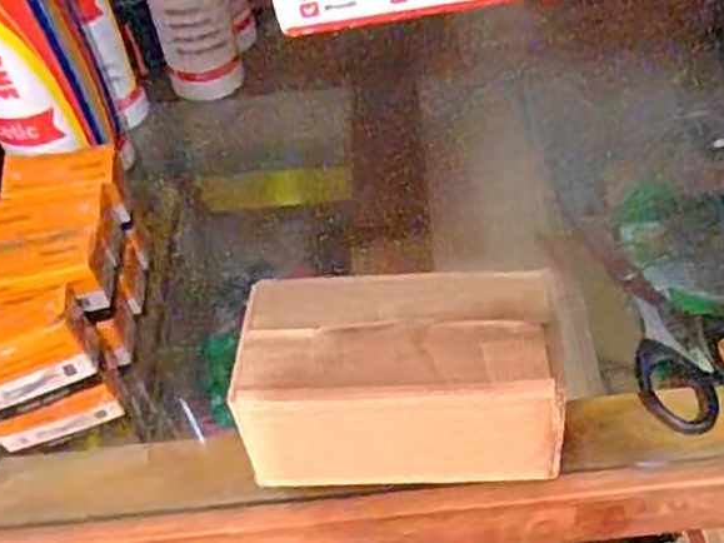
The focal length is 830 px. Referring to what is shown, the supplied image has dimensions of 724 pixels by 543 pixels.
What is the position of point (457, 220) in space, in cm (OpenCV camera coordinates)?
(7.6, -4.1, 66.2)

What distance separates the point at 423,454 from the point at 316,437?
0.04m

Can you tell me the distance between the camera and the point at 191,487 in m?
0.36

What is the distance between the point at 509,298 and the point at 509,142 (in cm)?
32.2

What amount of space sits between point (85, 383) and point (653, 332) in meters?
0.25

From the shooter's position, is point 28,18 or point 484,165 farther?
point 484,165

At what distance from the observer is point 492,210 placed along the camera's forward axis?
646 millimetres

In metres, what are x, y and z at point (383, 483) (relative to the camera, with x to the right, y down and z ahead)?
(0.009, 0.085, 0.334)

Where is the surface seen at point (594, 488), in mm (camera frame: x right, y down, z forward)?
(97, 90, 341)

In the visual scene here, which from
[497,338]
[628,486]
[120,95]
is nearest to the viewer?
[497,338]

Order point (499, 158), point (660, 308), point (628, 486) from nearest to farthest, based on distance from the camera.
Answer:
point (628, 486), point (660, 308), point (499, 158)

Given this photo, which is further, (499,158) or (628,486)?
(499,158)

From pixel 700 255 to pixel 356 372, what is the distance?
1.149ft

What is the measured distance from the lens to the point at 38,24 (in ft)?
1.23

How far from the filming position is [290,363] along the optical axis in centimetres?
31.1

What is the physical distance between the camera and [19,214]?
38.3 cm

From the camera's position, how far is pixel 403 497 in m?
0.34

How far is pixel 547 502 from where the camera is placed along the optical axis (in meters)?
0.34

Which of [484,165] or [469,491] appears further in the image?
[484,165]

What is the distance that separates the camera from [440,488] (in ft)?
1.11

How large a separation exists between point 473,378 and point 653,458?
0.321 feet

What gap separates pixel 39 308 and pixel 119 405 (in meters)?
0.06

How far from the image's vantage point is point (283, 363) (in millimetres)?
311
